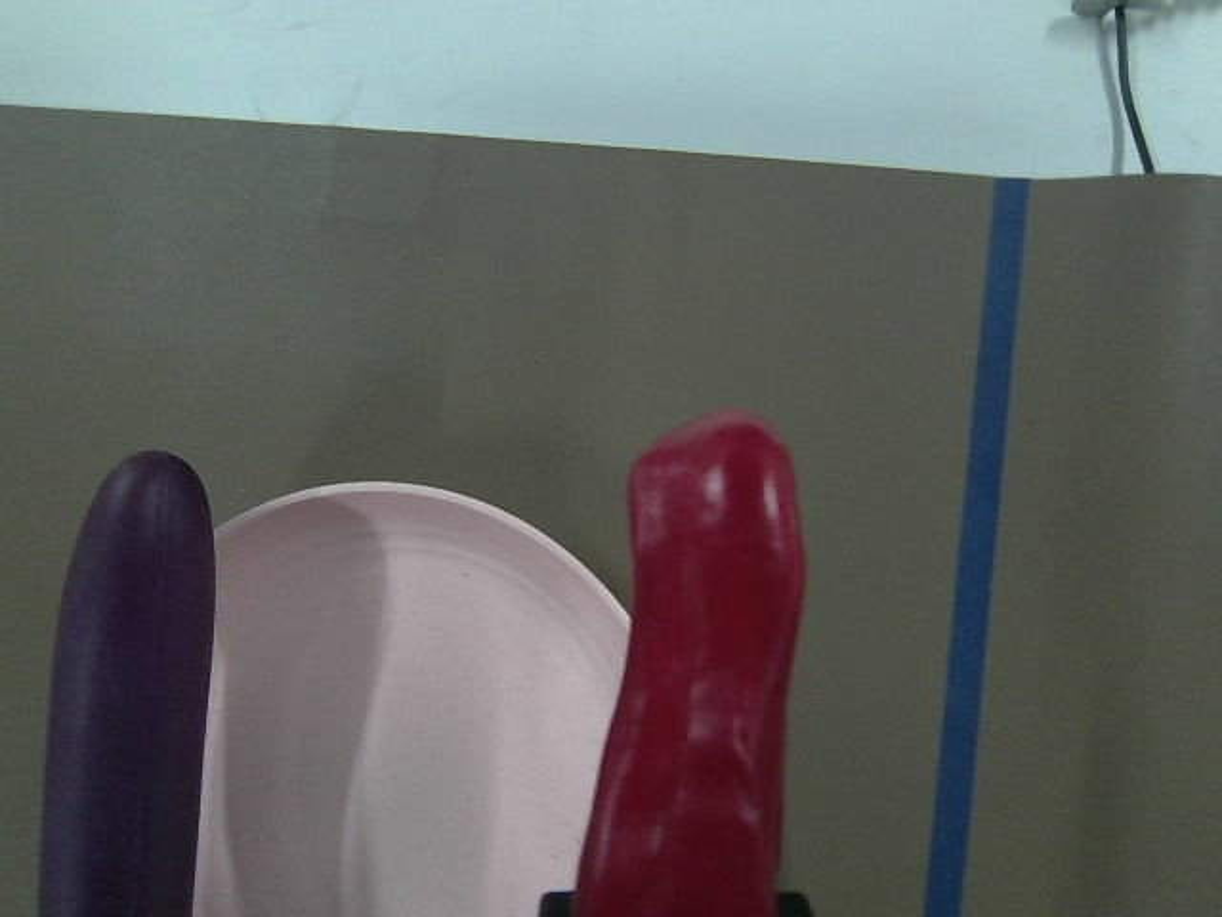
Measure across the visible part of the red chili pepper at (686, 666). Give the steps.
Real size ≈ 2.7 cm
Edge pixels: (627, 662), (789, 675)
Size in pixels = √((789 − 627)² + (675 − 662)²) = 163 px
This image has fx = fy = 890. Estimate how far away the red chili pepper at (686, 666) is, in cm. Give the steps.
Distance from the camera = focal length × real size / size in pixels = 890 × 2.7 / 163 = 14.7 cm
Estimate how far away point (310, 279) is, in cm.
31.9
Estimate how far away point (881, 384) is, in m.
0.280
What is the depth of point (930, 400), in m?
0.276
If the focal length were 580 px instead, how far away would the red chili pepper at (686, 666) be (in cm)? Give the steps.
Distance from the camera = focal length × real size / size in pixels = 580 × 2.7 / 163 = 9.6 cm
